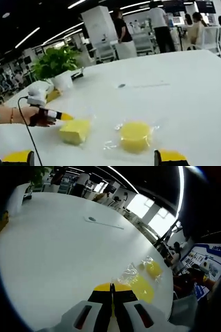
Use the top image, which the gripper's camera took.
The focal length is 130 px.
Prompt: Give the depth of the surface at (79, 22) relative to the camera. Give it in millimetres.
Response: I'd estimate 5275 millimetres.

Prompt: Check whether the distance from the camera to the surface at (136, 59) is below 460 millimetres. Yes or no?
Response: No

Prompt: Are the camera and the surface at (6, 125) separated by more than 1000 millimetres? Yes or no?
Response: No

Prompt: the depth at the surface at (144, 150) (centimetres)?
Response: Looks like 27.3 centimetres.

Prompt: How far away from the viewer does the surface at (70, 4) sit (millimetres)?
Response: About 3908 millimetres.

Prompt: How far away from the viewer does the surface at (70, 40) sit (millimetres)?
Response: The surface at (70, 40) sits about 5455 millimetres away.

